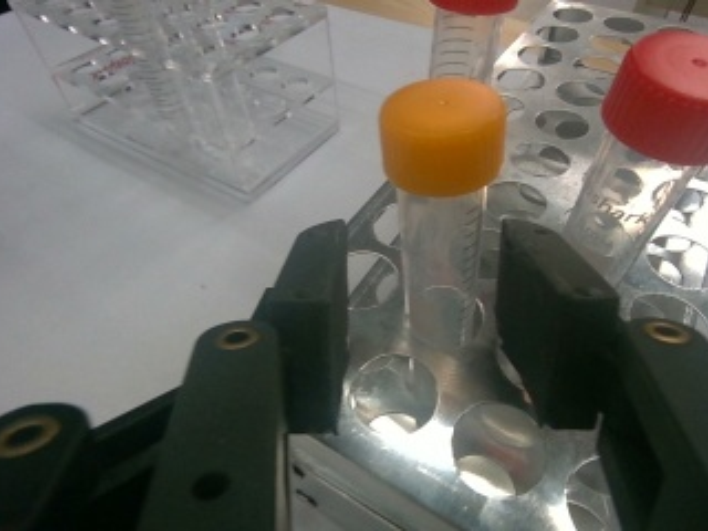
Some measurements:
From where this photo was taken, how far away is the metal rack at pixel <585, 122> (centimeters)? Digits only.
16.2
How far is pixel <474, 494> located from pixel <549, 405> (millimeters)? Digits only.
26
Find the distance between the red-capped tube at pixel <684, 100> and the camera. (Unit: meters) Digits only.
0.065
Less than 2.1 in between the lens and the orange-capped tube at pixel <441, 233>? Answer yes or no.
No.
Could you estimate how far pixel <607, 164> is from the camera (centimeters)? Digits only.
8.1
